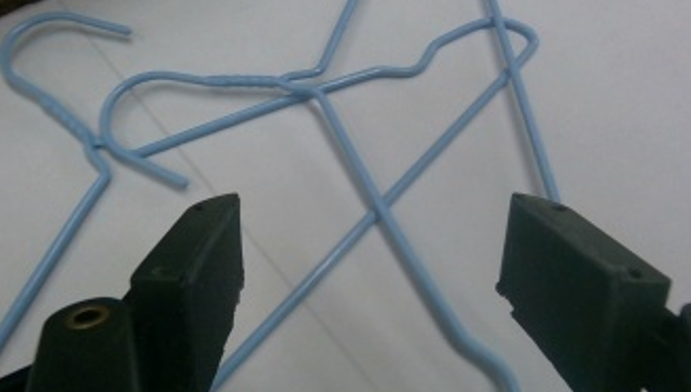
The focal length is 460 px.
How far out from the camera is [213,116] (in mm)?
217

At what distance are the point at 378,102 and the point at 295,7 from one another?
0.077m

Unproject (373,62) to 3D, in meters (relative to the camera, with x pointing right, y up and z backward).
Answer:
(0.014, 0.069, -0.236)

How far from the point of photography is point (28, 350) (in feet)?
0.544

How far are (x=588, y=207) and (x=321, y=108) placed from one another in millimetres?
128

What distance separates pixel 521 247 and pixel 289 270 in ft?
0.355

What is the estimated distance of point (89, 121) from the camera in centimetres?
21.3

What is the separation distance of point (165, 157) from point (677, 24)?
0.279 meters

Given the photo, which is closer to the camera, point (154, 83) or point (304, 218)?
point (304, 218)

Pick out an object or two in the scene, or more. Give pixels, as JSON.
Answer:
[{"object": "crossed wires", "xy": [350, 163]}]

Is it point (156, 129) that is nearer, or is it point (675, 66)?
point (156, 129)

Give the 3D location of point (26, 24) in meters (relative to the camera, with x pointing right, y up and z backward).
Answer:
(-0.167, 0.090, -0.234)

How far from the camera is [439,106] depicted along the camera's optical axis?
225 mm

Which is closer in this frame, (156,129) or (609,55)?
(156,129)

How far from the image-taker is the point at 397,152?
0.212 meters

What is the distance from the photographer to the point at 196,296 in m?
0.071

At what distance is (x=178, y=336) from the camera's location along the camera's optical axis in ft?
0.226

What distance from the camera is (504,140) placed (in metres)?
0.217
